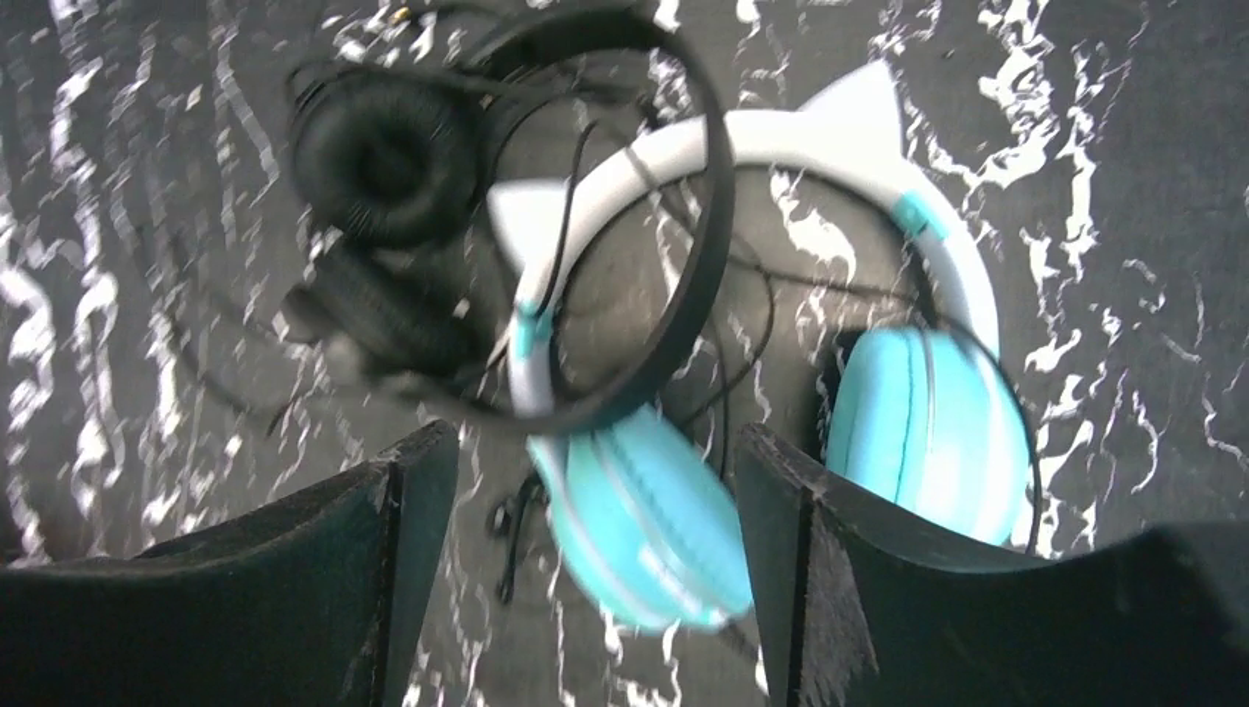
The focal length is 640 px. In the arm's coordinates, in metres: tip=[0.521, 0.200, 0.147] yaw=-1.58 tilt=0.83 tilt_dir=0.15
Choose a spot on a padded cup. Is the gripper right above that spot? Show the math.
Padded cup: pixel (925, 433)
Where the gripper would land: (630, 404)
Gap right in the image ≈ 0.092 m
Gap up in the image ≈ -0.008 m
Image right, in the arm's axes = (cos(yaw), sin(yaw)) = (cos(-1.58), sin(-1.58)) = (-0.009, -1.000)
Image up, in the arm's axes = (-sin(yaw), cos(yaw)) = (1.000, -0.009)
Move = gap right × image right + gap up × image up = 0.092 × (-0.009, -1.000) + (-0.008) × (1.000, -0.009) = (-0.009, -0.092) m
New position = tip + move = (0.521, 0.200) + (-0.009, -0.092) = (0.512, 0.108) m
Distance to move = √((-0.009)² + (-0.092)²) = 0.092 m
Lined up (within 0.02 m)? 0.092 ≥ 0.02, so no
